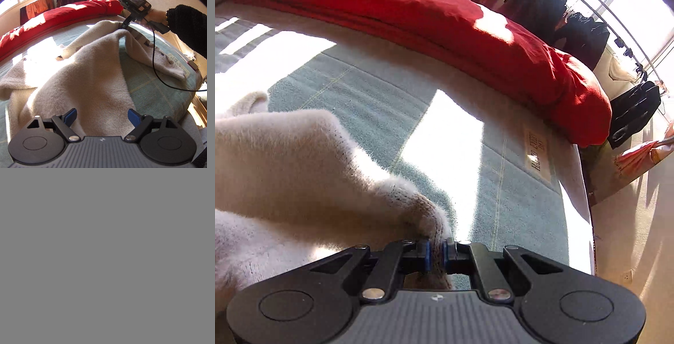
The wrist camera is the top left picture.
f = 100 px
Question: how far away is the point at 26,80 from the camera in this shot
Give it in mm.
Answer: approximately 204 millimetres

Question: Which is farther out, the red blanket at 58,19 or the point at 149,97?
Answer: the red blanket at 58,19

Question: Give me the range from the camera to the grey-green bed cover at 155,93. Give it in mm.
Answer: approximately 269 millimetres

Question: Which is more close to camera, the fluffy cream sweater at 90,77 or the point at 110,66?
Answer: the fluffy cream sweater at 90,77

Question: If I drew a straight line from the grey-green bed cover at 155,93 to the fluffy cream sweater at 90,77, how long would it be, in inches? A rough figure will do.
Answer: approximately 8 inches

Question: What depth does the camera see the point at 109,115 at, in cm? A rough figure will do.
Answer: approximately 22 centimetres

